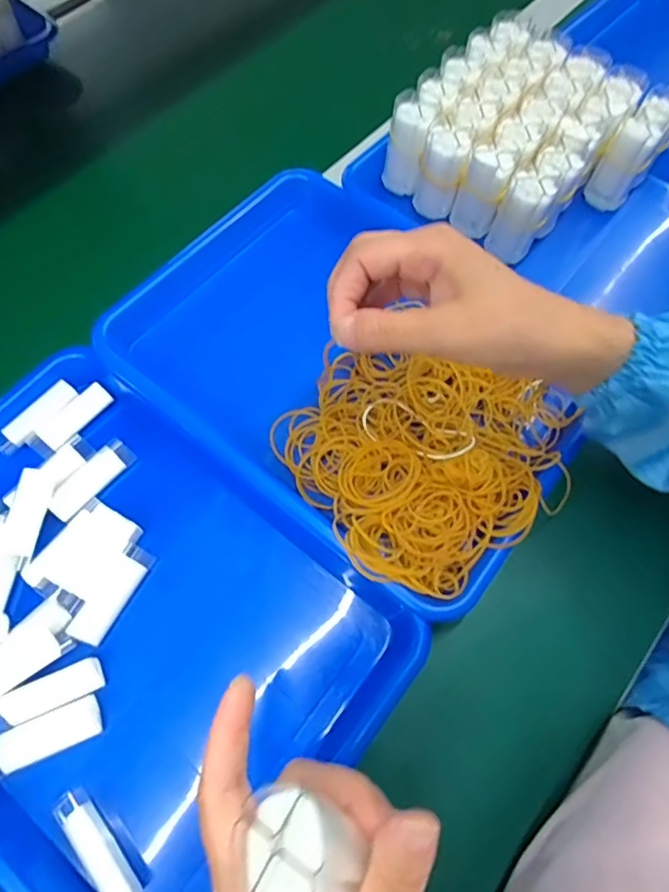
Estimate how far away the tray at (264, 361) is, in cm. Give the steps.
Endpoints: (160, 269), (507, 559)
Actual span ≈ 35.0 cm
Span in the image = sqrt((507 - 160)^2 + (559 - 269)^2) = 452 px
Focal length ≈ 530 px
Distance from the camera = focal length * actual span / span in the image = 530 * 35.0 / 452 = 41.0 cm
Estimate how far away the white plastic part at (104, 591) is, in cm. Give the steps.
Endpoints: (137, 547), (74, 640)
Actual span ≈ 7.2 cm
Span in the image = sqrt((137 - 74)^2 + (640 - 547)^2) = 112 px
Distance from the camera = focal length * actual span / span in the image = 530 * 7.2 / 112 = 34.1 cm
